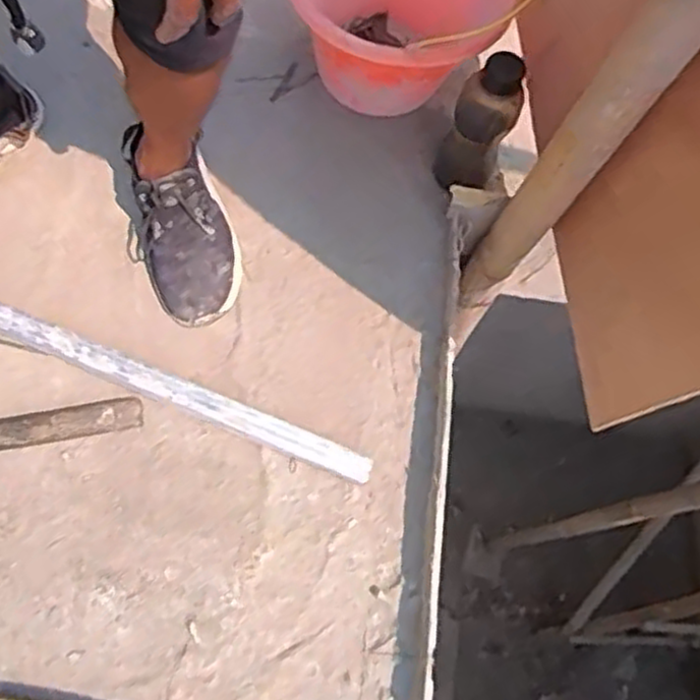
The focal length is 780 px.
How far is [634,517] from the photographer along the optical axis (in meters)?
2.76

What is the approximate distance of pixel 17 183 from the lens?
103.3 cm

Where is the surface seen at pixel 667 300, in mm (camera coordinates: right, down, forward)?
(311, -51, 790)

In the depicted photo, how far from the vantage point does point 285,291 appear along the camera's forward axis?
1.04m

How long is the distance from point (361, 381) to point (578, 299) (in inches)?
11.19

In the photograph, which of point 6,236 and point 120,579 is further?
point 6,236

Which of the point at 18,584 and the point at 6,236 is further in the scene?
the point at 6,236

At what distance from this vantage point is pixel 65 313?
3.253ft

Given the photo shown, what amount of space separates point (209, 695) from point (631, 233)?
66.4cm

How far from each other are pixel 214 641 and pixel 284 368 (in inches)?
12.73

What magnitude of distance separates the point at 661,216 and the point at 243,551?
1.907 feet

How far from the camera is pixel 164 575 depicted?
2.985 feet

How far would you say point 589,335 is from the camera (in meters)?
0.94

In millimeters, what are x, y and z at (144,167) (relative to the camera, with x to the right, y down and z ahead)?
(-252, -224, 920)

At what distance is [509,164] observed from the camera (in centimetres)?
110.3

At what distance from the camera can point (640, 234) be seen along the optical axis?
809mm

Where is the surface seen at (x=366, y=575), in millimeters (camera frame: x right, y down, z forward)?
(17, 253, 929)

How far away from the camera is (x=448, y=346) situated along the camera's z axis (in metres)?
0.99

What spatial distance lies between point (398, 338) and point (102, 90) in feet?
1.88

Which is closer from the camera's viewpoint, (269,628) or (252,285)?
(269,628)

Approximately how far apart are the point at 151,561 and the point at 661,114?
0.72m
